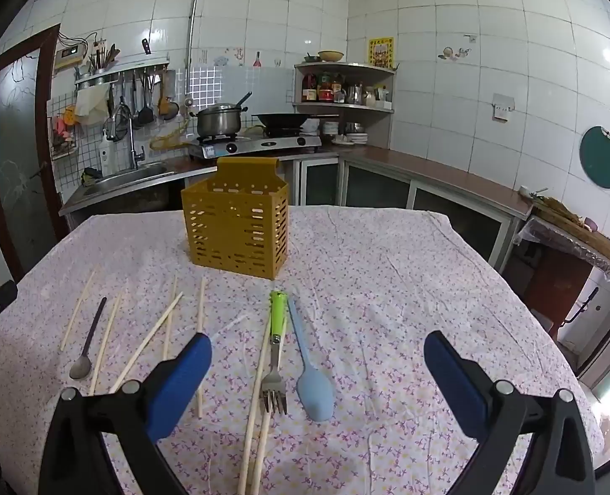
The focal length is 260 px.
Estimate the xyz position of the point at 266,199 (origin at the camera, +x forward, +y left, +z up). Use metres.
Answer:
(0.334, 0.050, 0.063)

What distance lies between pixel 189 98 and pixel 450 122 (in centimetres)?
165.5

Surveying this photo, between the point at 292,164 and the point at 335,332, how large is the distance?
3.949ft

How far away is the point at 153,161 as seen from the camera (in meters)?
1.320

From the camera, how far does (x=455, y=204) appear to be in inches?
39.87

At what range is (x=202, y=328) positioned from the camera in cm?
29.4

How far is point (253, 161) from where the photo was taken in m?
0.394

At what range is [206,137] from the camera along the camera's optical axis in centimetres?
124.7

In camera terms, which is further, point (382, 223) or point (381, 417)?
point (382, 223)

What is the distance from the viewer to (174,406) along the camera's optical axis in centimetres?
6.8

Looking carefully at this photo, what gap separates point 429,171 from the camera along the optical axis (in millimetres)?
1206

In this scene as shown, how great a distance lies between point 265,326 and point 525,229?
109.4 cm

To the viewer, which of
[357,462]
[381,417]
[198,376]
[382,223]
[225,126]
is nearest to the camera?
[198,376]

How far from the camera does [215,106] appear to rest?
1133 millimetres

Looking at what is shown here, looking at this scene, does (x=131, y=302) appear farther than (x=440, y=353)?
Yes

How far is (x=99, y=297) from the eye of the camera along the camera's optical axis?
317mm

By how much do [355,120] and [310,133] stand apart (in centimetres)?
48.6

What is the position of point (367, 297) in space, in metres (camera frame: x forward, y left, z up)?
(0.351, -0.088, -0.070)

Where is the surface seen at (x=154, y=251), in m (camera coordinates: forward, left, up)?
(0.441, 0.293, -0.004)

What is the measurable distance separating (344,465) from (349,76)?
2.215 meters

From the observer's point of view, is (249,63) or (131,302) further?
(249,63)

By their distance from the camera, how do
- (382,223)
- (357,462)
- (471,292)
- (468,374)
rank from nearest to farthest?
1. (468,374)
2. (357,462)
3. (471,292)
4. (382,223)

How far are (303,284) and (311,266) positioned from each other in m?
0.050
